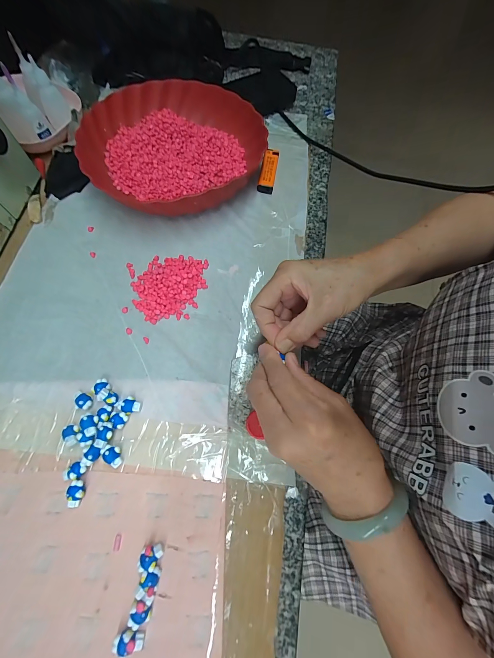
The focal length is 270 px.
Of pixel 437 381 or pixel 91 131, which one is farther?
pixel 91 131

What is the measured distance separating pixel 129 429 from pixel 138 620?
0.143 m

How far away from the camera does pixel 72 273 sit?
331 millimetres

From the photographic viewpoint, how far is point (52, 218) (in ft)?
1.195

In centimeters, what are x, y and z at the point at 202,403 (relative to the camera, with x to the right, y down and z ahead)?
(-4.7, 7.8, 27.9)

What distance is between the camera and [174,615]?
0.718 ft

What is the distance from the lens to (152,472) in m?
0.254

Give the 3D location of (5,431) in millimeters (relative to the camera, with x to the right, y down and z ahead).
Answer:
(-235, 100, 261)

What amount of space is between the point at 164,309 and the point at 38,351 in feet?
0.457

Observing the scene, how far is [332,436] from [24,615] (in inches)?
11.34

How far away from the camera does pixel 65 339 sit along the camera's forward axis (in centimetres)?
29.8

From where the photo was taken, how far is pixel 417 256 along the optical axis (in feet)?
0.837

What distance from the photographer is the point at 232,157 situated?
40.2 cm

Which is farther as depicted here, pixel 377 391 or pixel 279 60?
pixel 279 60

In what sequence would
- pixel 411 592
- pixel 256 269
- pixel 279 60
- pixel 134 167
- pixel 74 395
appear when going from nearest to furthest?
pixel 411 592 < pixel 74 395 < pixel 256 269 < pixel 134 167 < pixel 279 60

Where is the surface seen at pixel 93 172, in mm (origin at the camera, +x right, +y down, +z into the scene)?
(-196, -201, 343)

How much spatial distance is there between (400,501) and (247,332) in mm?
202

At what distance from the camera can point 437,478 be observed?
0.603 feet

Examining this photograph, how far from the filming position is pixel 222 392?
0.285 meters

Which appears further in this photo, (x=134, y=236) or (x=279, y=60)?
(x=279, y=60)

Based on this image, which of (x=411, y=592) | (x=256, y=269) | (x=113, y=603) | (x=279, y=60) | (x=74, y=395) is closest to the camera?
(x=411, y=592)

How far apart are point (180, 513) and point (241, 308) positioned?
21.5 cm

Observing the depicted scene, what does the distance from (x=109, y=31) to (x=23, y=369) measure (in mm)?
555
